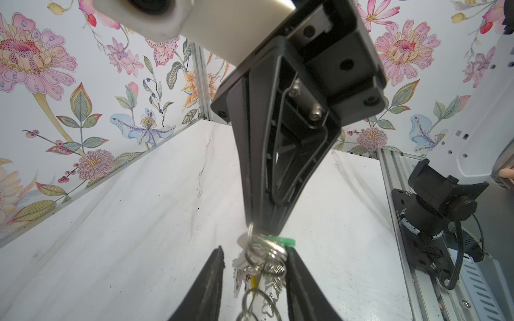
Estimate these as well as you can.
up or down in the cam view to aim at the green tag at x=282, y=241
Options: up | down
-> up
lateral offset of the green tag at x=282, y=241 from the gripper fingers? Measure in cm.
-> Right by 1.5 centimetres.
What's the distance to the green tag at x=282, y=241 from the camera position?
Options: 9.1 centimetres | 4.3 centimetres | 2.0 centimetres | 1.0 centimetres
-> 9.1 centimetres
